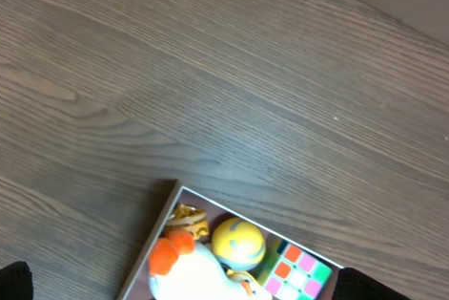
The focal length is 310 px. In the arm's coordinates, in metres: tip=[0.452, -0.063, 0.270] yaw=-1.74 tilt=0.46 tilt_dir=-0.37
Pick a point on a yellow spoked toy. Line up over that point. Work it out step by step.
Yellow spoked toy: pixel (237, 239)
Spot straight below the gripper: (162, 194)
Error right in the image ≈ 0.077 m
Error up in the image ≈ -0.042 m
Image right, in the arm's axes = (cos(yaw), sin(yaw)) = (cos(-1.74), sin(-1.74)) = (-0.168, -0.986)
Image up, in the arm's axes = (-sin(yaw), cos(yaw)) = (0.986, -0.168)
Move = error right * image right + error up * image up = 0.077 * (-0.168, -0.986) + (-0.042) * (0.986, -0.168) = (-0.054, -0.069) m
Goal = tip + move = (0.452, -0.063) + (-0.054, -0.069) = (0.398, -0.132) m
Distance to move = sqrt((-0.054)^2 + (-0.069)^2) = 0.088 m
Lined up before moving (within 0.02 m)? 0.088 >= 0.02, so no
